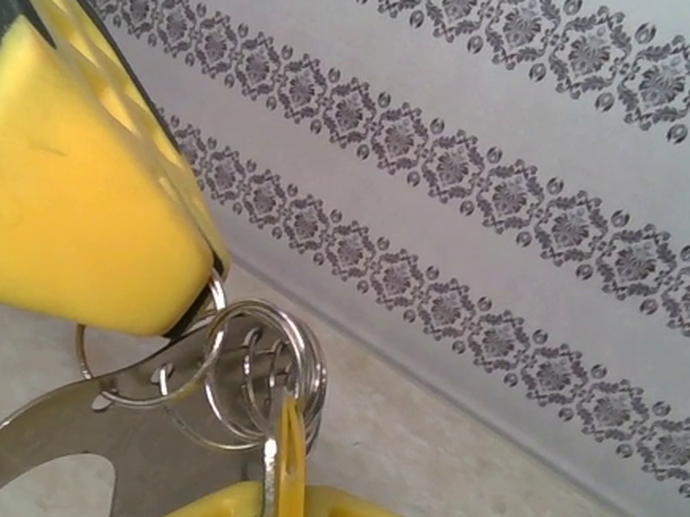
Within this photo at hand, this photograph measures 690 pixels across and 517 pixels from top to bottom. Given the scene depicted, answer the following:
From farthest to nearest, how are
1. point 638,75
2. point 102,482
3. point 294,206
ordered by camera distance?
point 294,206 → point 638,75 → point 102,482

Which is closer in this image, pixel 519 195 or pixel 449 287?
pixel 519 195

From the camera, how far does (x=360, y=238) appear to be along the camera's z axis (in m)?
0.674

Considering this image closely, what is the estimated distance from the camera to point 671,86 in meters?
0.515

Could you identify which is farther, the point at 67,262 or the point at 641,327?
the point at 641,327

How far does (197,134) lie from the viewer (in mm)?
736

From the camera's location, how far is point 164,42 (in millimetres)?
722

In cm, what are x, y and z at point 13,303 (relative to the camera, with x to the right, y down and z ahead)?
(-4.2, 0.6, 7.5)

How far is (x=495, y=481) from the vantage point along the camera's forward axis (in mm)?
565

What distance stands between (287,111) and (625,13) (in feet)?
1.061

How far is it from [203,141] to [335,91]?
0.185m

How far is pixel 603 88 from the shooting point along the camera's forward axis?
53.6cm

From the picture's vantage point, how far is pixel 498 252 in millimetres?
611

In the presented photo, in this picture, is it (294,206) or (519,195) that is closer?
(519,195)

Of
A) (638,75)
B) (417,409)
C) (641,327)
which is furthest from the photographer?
(417,409)

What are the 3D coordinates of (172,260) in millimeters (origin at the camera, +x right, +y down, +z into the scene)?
(-24, 0, 84)

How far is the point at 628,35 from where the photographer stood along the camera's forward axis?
20.43 inches

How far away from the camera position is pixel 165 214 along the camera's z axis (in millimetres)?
81

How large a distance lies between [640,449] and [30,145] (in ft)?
2.106

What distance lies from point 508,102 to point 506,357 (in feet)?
0.803

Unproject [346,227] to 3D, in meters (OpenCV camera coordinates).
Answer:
(0.001, -0.033, 0.678)

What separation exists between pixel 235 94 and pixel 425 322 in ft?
1.072

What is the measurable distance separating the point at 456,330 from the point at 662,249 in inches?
7.88
